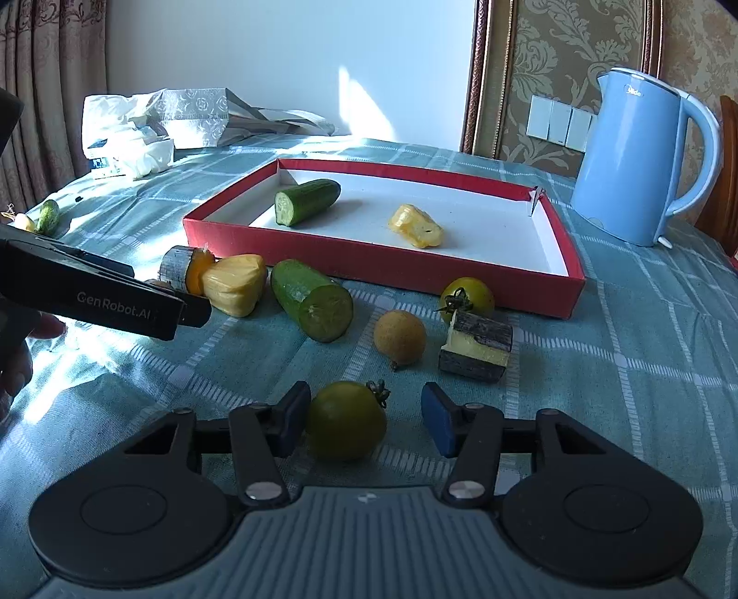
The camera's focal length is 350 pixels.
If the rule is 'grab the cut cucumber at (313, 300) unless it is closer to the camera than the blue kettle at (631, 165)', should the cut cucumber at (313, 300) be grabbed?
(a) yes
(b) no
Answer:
b
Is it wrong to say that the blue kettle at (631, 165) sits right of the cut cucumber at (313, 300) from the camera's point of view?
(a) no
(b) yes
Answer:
a
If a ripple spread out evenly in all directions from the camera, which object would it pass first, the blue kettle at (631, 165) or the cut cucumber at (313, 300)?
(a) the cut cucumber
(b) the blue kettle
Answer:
a
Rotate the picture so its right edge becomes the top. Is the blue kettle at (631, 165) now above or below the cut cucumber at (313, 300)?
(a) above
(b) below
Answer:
a
